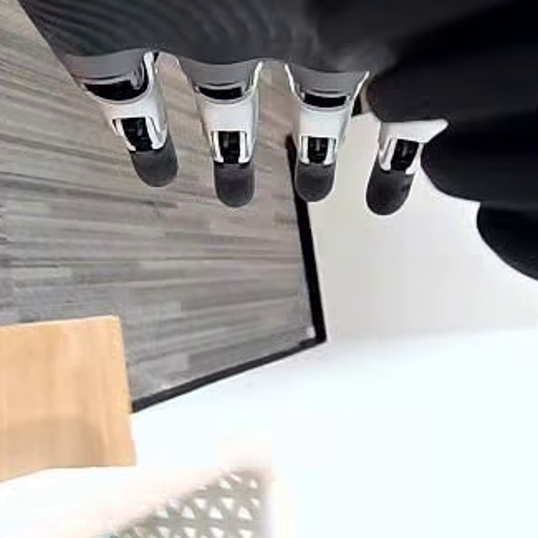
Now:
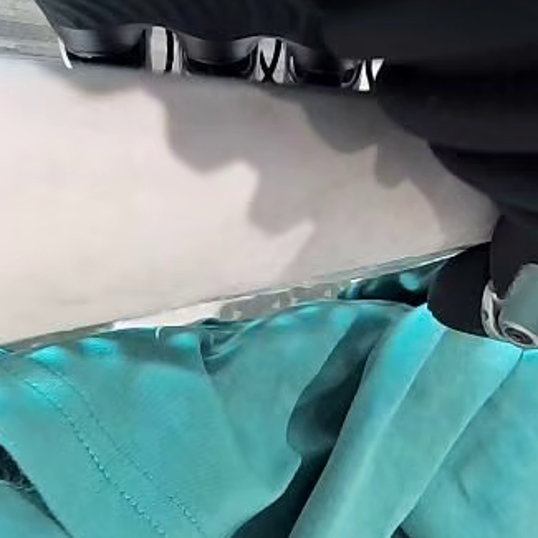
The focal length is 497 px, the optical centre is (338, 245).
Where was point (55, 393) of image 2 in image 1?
out of view
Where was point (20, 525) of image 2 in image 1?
out of view
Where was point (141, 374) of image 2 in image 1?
out of view
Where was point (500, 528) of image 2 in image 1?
out of view
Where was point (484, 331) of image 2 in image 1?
on the gripper
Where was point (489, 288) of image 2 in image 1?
on the gripper
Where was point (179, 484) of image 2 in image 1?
out of view
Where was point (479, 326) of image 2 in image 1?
on the gripper
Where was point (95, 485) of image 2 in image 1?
out of view
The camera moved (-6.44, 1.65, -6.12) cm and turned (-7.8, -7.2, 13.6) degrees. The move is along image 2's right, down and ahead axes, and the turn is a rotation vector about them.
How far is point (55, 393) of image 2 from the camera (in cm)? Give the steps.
In image 1: out of view, so can't triangulate
Depth by eye ≈ 11.3 cm
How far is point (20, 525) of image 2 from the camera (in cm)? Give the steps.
In image 1: out of view, so can't triangulate
Depth by eye ≈ 11.1 cm
